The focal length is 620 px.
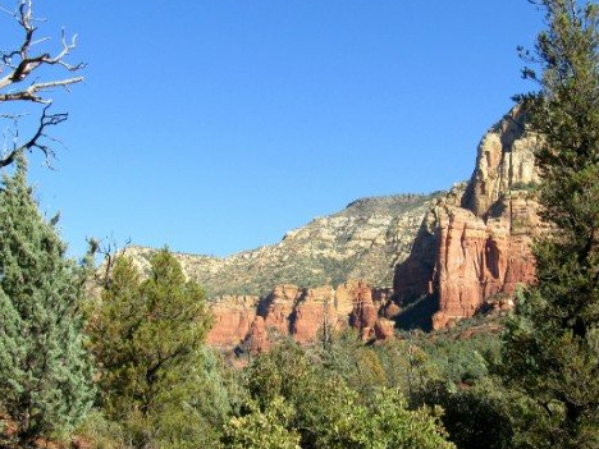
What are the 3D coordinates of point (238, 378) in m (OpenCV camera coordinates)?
(-2.73, 7.04, 29.28)

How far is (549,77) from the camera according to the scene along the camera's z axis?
1319cm

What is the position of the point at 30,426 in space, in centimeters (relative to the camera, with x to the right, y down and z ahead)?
(-668, 503, 1641)

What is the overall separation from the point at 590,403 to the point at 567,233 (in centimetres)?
332

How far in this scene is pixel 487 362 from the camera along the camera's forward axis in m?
12.9

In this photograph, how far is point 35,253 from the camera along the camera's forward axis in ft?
54.3

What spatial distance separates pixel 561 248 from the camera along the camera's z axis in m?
12.2

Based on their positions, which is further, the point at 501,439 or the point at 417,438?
the point at 501,439

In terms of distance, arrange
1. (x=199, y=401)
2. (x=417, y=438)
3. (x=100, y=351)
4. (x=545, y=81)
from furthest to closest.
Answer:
(x=199, y=401), (x=100, y=351), (x=545, y=81), (x=417, y=438)

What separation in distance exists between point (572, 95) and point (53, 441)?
56.5ft

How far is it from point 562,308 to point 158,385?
9520mm

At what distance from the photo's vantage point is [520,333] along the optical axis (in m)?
12.3

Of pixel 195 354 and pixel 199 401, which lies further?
pixel 199 401

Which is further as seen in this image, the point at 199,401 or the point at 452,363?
the point at 452,363

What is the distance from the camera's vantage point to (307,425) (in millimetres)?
11335

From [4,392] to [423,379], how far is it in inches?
719

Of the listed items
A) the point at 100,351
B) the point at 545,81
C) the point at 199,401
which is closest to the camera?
the point at 545,81

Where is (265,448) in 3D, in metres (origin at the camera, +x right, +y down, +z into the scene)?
(-0.34, 2.36, 6.73)

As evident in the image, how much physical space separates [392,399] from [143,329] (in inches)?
365

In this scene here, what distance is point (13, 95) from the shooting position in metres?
5.27

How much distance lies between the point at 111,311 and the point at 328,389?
6065 mm

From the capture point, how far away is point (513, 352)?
1222cm

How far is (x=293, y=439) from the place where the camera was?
22.8 feet
